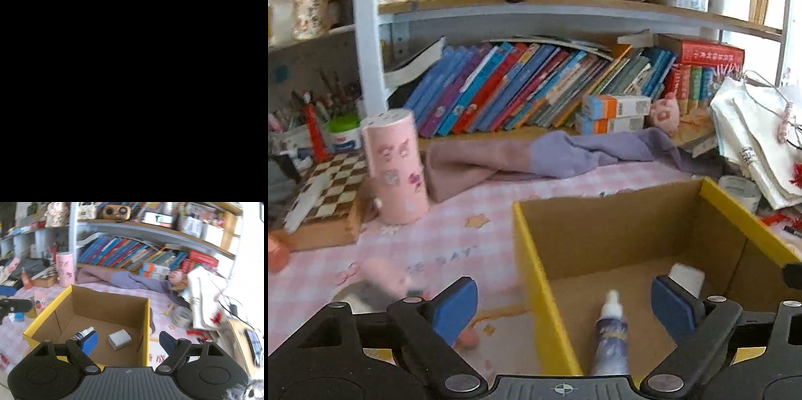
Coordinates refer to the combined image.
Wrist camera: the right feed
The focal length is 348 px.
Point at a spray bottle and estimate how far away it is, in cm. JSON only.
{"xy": [613, 330], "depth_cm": 30.7}
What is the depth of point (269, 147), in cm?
63.3
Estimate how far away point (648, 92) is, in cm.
76.4
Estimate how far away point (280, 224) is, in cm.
39.1
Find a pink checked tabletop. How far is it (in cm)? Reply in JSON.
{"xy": [309, 286], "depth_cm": 35.7}
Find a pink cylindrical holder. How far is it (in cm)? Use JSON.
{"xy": [394, 165], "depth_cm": 44.3}
